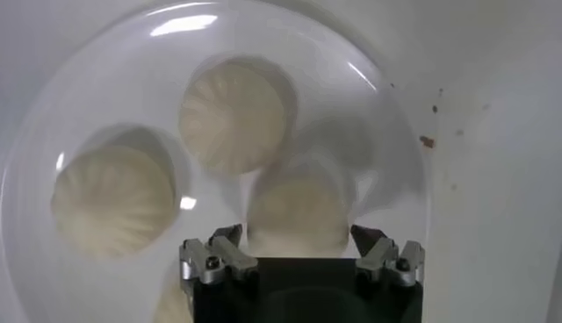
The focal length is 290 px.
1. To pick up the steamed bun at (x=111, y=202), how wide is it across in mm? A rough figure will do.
The steamed bun at (x=111, y=202) measures 81 mm across.
